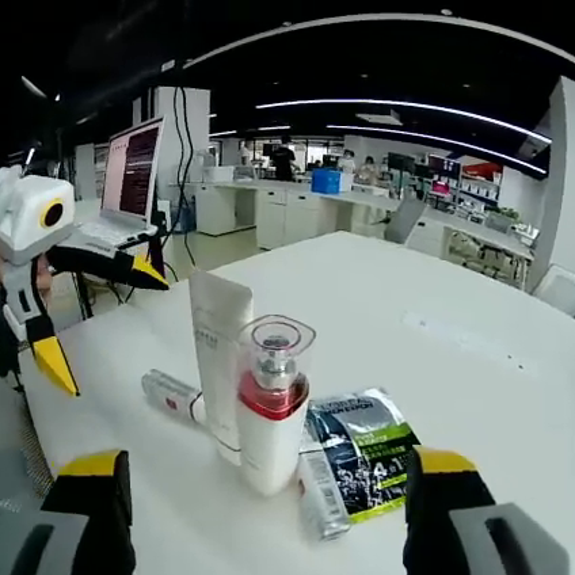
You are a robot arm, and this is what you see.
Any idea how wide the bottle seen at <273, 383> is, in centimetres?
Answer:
4.3
